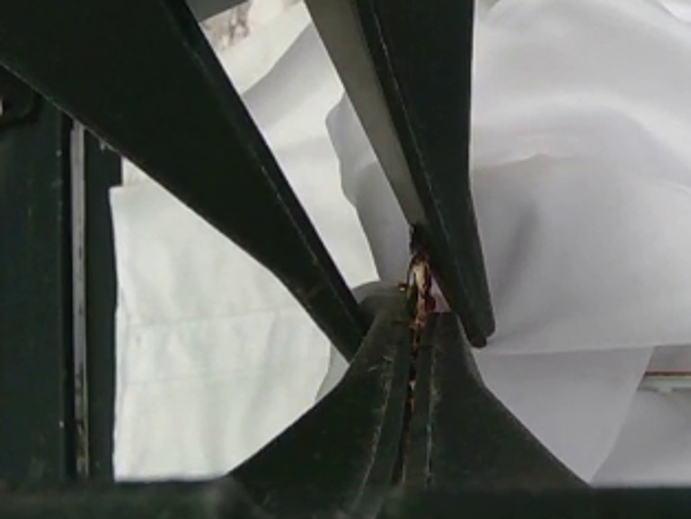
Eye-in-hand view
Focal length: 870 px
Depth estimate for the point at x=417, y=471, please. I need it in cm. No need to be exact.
8 centimetres.
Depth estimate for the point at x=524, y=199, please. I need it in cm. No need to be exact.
19 centimetres.
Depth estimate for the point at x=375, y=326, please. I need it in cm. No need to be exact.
14 centimetres.
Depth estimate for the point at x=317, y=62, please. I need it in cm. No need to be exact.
44 centimetres.
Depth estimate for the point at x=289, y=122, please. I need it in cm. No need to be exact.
44 centimetres.
